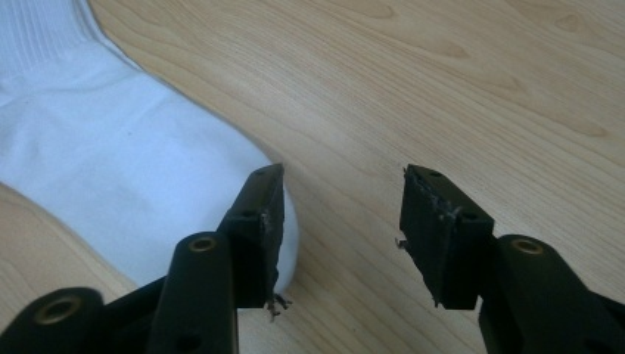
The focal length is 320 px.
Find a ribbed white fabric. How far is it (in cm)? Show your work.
Location: (120, 157)
Endpoints: (34, 201), (144, 71)
Size in pixels = sqrt((144 - 34)^2 + (201 - 71)^2) = 170 px
True size ≈ 8.7 cm
Distance = focal length * true size / size in pixels = 320 * 8.7 / 170 = 16.4 cm
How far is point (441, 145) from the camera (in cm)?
17.0
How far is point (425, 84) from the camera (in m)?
0.182
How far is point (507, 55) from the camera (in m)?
0.188
